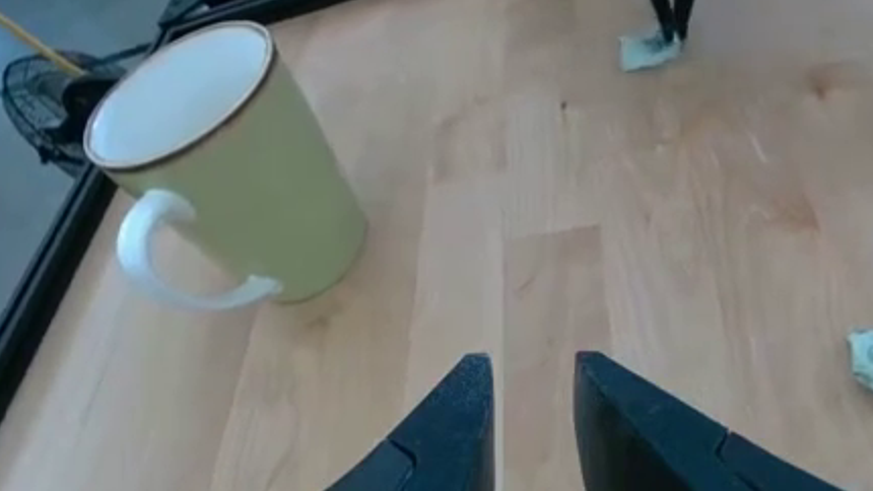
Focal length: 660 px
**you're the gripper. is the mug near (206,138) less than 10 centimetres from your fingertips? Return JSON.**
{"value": false}

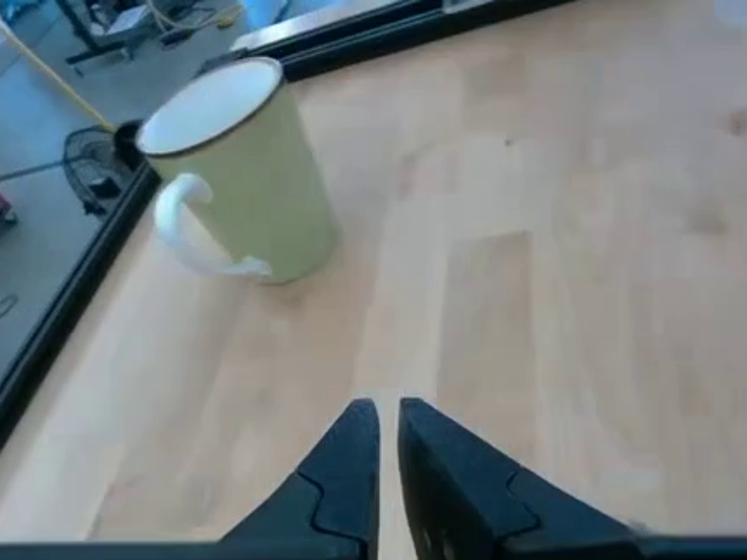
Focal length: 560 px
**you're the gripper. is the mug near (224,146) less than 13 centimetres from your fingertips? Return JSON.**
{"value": false}

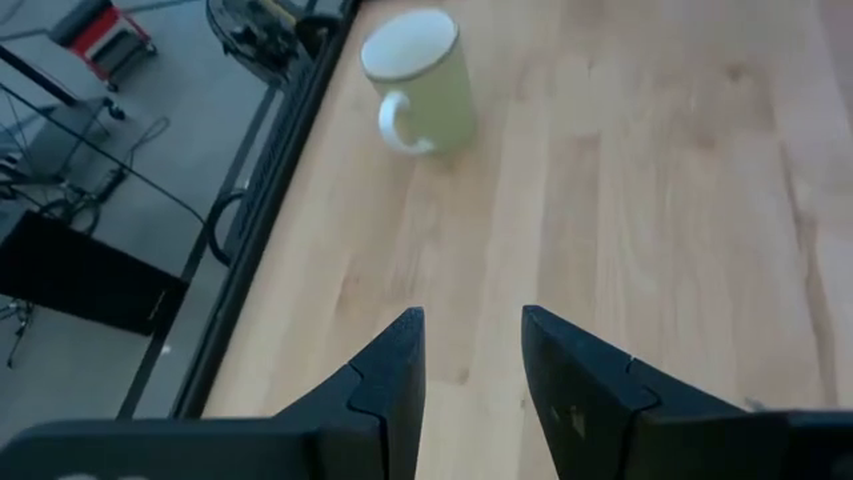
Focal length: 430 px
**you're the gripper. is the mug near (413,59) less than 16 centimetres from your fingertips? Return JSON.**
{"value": false}

